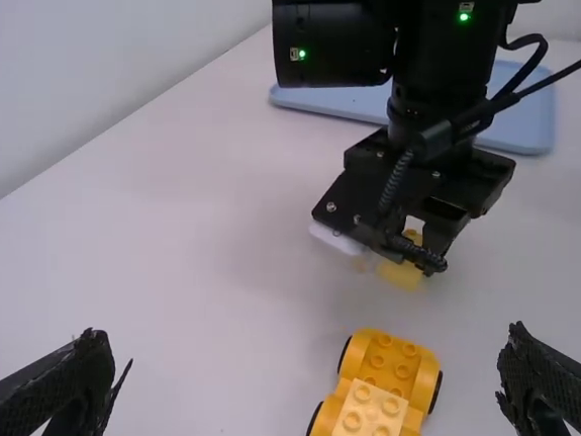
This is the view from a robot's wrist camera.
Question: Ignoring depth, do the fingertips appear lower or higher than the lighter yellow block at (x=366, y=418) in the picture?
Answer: higher

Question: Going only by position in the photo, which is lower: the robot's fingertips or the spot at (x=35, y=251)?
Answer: the robot's fingertips

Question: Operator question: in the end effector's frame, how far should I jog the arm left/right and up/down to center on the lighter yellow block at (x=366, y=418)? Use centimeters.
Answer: 3.3 cm right; 11.4 cm down

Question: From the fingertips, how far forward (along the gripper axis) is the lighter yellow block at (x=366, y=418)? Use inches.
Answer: roughly 2.6 in

